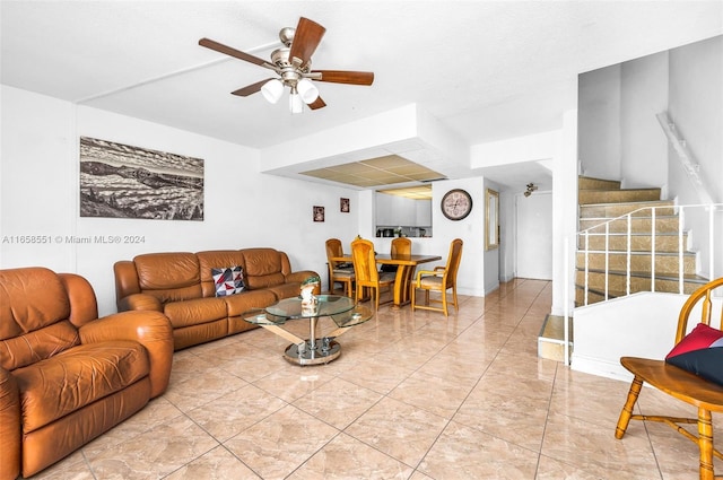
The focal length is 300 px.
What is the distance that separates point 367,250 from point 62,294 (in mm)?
3046

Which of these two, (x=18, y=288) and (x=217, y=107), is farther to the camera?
(x=217, y=107)

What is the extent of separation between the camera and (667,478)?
53.4 inches

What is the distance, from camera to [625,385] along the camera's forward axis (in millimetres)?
2164

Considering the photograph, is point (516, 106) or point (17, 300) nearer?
point (17, 300)

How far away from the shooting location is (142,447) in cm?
161

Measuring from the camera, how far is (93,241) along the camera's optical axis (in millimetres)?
3254

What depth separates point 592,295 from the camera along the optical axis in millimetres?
2945

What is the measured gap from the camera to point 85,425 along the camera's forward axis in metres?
1.58

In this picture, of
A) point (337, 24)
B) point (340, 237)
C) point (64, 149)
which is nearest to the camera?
point (337, 24)

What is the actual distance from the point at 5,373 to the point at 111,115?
307 centimetres

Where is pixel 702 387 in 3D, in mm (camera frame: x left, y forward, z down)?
(-1455, 1296, 632)

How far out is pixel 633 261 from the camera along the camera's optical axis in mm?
2889

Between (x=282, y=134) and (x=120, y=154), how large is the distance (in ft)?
6.08

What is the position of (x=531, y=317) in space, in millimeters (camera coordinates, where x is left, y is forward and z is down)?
(-2217, 3955, 1016)

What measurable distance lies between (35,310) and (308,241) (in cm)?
393

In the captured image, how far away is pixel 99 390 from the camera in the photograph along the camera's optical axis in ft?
5.38

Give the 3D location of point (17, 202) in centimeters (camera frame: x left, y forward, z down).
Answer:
(315, 278, -34)

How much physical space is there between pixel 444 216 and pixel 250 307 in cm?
398

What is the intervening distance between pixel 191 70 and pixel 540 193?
6.94 metres

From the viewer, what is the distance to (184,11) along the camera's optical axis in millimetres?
1807

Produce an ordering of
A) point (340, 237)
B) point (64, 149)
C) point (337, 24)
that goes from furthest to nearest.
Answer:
1. point (340, 237)
2. point (64, 149)
3. point (337, 24)
